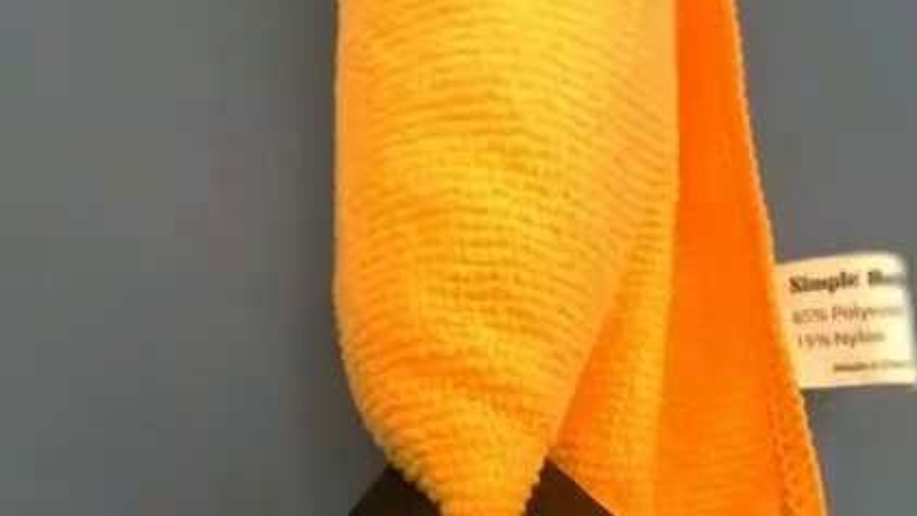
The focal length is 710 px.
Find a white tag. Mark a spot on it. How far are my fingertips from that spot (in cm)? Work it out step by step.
Where the fingertips would meet: pixel (454, 475), depth: about 10.9 cm
White tag: pixel (848, 321), depth: about 11.9 cm
Ahead = object depth - fingertip depth = 11.9 - 10.9 = 1.0 cm
Right of the fingertips: about 6.8 cm
Down from the fingertips: about -2.4 cm
Straight-line distance = sqrt(ahead^2 + right^2 + down^2) = sqrt(1.0^2 + 6.8^2 + (-2.4)^2) = 7.3 cm
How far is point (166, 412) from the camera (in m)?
0.113
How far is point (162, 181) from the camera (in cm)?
11.8
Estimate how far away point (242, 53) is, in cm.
12.1
